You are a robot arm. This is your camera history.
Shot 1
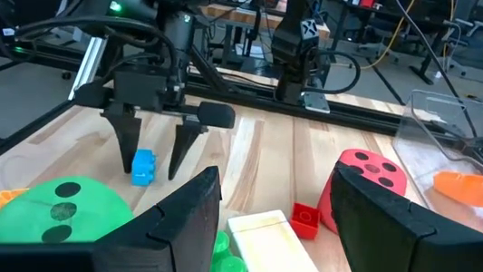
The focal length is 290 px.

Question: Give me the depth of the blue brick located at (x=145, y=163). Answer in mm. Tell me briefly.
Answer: 357 millimeters or so.

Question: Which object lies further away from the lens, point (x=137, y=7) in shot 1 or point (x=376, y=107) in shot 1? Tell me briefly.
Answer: Point (x=376, y=107) in shot 1.

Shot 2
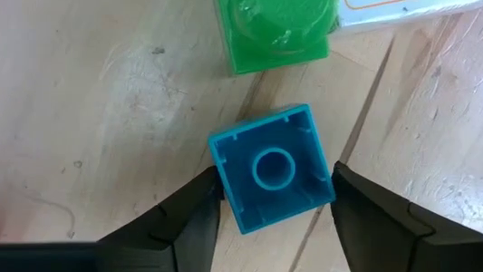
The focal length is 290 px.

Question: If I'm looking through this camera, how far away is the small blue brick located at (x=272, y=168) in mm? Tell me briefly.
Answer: I'd estimate 100 millimeters.

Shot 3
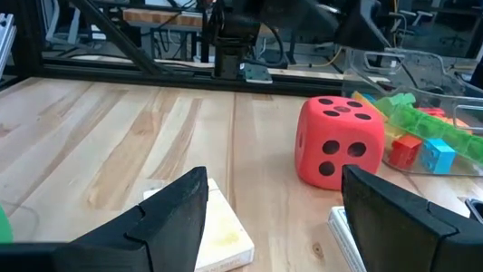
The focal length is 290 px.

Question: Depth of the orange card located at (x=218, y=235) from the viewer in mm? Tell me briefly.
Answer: It's roughly 231 millimeters from the lens.

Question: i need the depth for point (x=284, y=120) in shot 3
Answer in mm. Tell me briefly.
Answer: Looks like 467 millimeters.

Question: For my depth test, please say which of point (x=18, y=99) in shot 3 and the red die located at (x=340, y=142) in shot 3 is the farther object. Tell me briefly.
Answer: Point (x=18, y=99) in shot 3, by depth.

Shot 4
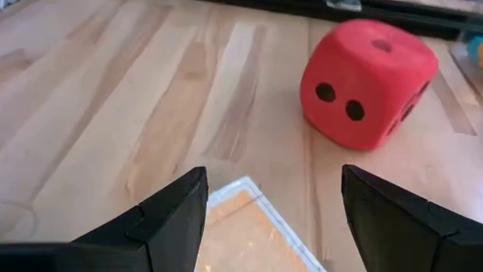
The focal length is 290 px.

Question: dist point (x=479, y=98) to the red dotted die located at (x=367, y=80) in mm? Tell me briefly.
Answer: My estimate is 212 millimeters.

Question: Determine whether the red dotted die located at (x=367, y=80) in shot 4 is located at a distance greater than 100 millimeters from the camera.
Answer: Yes.

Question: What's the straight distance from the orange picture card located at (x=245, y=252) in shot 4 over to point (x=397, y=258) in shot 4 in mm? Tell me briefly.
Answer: Close to 101 millimeters.

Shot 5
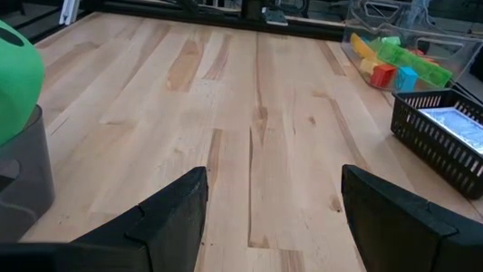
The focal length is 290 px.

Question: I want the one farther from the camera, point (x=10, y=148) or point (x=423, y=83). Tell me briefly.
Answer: Point (x=423, y=83) is further.

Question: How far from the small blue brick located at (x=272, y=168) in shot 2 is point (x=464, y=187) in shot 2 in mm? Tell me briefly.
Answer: Best guess: 95 millimeters.

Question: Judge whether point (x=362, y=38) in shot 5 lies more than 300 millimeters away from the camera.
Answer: Yes.

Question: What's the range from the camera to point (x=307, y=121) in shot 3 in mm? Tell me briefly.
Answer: Depth: 299 millimeters.

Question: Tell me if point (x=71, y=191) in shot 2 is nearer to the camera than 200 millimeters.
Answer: Yes.

